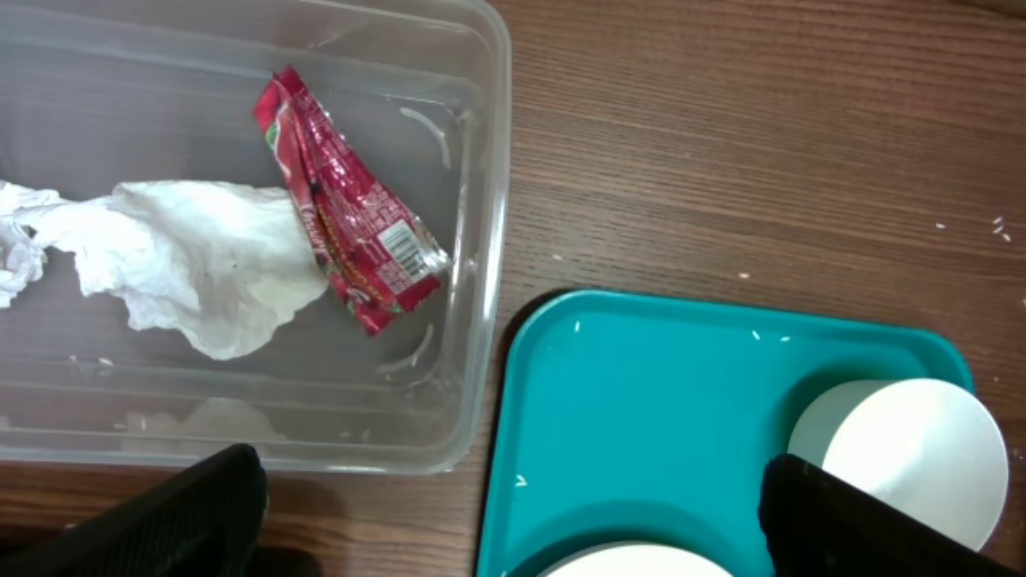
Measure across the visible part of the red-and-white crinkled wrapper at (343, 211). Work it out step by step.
True size ≈ 13.3 cm
Edge pixels: (258, 103), (416, 305)
Size in pixels = √((416 - 258)² + (305 - 103)²) = 256 px
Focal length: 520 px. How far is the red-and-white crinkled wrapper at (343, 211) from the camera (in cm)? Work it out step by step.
Depth = focal length × true size / size in pixels = 520 × 13.3 / 256 = 27.0 cm
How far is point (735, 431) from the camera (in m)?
0.327
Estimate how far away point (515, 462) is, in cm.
30.8
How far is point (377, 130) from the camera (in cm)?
29.1
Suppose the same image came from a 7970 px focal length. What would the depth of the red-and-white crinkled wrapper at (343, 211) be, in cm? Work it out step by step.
Depth = focal length × true size / size in pixels = 7970 × 13.3 / 256 = 414.1 cm
